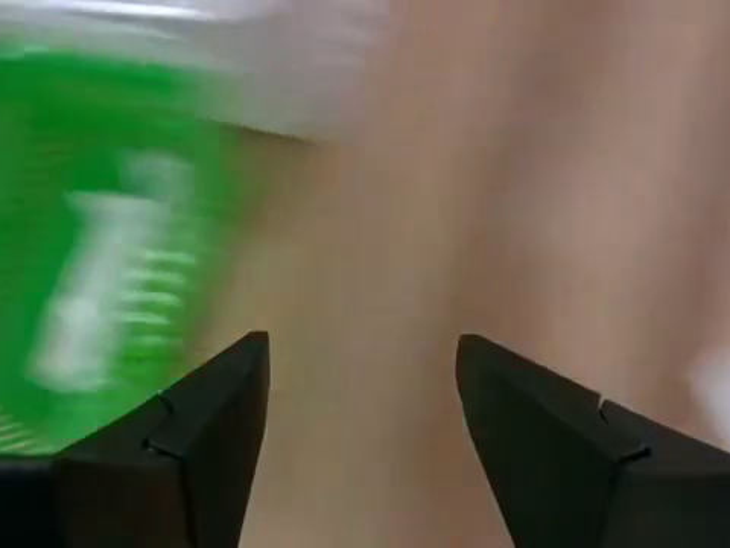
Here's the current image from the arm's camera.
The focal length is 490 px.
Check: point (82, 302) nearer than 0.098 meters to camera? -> no
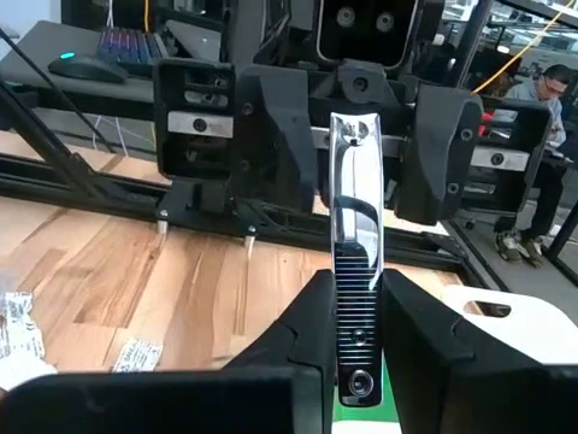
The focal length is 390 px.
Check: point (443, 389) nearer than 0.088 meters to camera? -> yes
